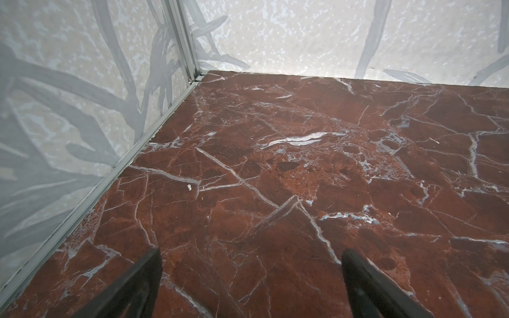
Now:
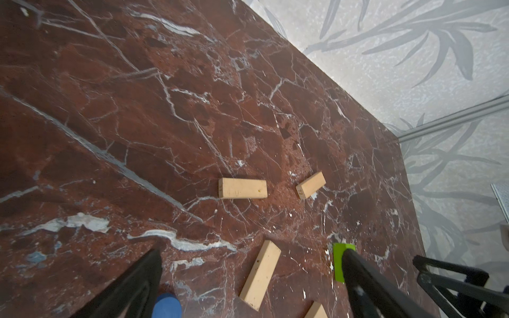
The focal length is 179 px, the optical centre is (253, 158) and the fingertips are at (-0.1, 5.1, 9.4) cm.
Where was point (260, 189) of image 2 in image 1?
out of view
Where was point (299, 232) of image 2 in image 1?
out of view
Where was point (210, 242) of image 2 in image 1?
out of view
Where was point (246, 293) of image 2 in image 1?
out of view
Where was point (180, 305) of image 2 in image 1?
out of view
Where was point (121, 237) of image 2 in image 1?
out of view
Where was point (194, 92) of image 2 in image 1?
[350, 211]
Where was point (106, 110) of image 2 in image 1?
[255, 279]
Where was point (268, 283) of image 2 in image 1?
out of view
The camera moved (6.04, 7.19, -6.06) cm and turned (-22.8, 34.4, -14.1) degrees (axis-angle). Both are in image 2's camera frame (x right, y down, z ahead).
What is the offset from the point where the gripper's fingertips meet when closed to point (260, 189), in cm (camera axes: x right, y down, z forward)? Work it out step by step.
In image 1: out of view, so can't triangulate
Depth by eye: about 27.5 cm
Right of the camera: about 1.1 cm
Down from the camera: about 4.4 cm
From the fingertips = (right, down, depth) - fingertips = (1.1, 4.4, 27.5) - (-0.1, 5.1, 9.4) = (1.2, -0.7, 18.1) cm
Would the fingertips close on that exact spot? no
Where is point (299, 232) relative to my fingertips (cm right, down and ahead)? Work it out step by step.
In image 1: out of view, so can't triangulate
Depth by eye: about 31.4 cm
Right of the camera: about 8.2 cm
Down from the camera: about 12.1 cm
From the fingertips = (right, down, depth) - fingertips = (8.2, 12.1, 31.4) - (-0.1, 5.1, 9.4) = (8.3, 7.0, 22.0) cm
Would the fingertips close on that exact spot? no
